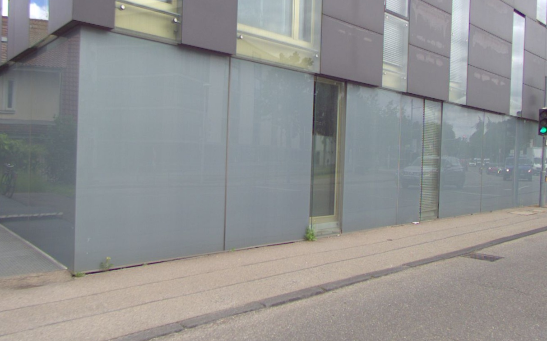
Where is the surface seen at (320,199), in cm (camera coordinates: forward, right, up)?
(873, 87, -53)

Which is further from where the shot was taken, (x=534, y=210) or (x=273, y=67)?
(x=534, y=210)

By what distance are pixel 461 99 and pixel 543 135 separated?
21.1 ft

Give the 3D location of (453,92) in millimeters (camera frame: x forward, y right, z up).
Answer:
(12400, 4760, 2018)

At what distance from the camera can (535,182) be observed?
54.4 feet

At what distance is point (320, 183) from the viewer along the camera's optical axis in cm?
876

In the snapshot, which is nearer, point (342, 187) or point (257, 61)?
point (257, 61)

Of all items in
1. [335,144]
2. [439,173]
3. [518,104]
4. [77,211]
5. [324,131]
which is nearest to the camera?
[77,211]

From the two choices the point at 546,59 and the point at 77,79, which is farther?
the point at 546,59

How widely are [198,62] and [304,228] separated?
3.52 meters

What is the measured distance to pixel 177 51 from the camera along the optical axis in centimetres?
630

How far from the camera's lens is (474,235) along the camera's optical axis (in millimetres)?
9336

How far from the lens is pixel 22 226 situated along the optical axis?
797 centimetres

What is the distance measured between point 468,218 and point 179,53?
8.55 m

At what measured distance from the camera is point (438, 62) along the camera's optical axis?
11.3 meters

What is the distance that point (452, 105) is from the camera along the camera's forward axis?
1215 centimetres

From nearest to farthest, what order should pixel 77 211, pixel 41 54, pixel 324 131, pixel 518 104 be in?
pixel 77 211, pixel 41 54, pixel 324 131, pixel 518 104

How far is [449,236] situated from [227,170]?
4.72m

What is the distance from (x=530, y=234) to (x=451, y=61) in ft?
14.2

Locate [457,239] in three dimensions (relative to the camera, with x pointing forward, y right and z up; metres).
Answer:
(8.81, 3.42, -1.24)

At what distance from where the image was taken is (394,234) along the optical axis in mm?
9017

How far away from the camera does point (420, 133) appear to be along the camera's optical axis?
11097mm

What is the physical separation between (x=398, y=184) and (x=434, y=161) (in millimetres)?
1801
